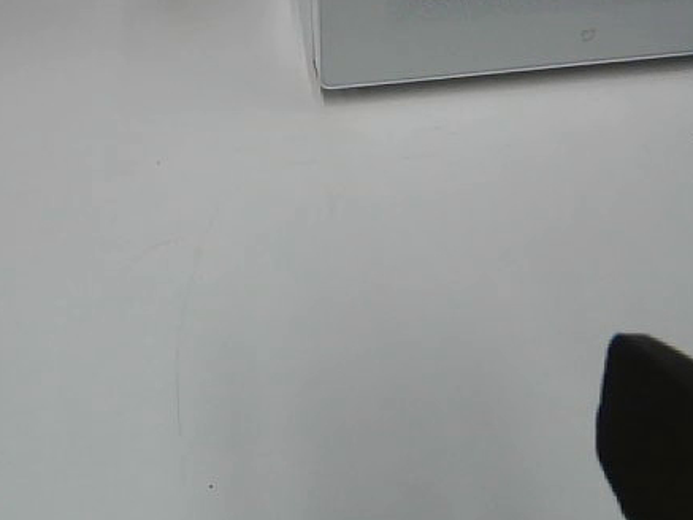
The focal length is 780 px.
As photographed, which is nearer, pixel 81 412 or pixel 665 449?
pixel 665 449

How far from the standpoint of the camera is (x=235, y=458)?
388mm

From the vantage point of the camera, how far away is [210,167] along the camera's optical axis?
0.507 m

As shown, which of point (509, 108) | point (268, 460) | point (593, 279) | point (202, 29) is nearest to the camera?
point (268, 460)

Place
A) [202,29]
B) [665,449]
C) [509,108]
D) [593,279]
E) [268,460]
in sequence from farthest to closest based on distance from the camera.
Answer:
[202,29]
[509,108]
[593,279]
[268,460]
[665,449]

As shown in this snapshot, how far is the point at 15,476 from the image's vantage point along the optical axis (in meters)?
0.382

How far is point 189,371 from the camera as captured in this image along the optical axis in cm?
41.6

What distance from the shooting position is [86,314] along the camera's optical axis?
17.26 inches

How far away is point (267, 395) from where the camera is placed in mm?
408

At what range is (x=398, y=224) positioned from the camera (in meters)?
0.476

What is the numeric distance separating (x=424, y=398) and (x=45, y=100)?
346mm

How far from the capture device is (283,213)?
0.482m

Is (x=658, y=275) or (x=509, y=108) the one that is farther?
(x=509, y=108)

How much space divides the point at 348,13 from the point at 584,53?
0.170 m

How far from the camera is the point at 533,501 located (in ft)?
1.237

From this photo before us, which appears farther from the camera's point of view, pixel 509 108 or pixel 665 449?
pixel 509 108

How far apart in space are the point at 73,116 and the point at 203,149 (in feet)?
0.336

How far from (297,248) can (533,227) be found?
0.141 m

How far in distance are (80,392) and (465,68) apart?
323 mm

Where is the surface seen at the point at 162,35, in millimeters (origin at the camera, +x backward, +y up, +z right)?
(-592, 174, -142)

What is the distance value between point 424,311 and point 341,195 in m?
0.097

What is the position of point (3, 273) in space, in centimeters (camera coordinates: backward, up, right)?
(-45.6, -0.8, -20.4)

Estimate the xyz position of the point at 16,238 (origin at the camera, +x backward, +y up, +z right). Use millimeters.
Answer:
(-472, 13, -203)
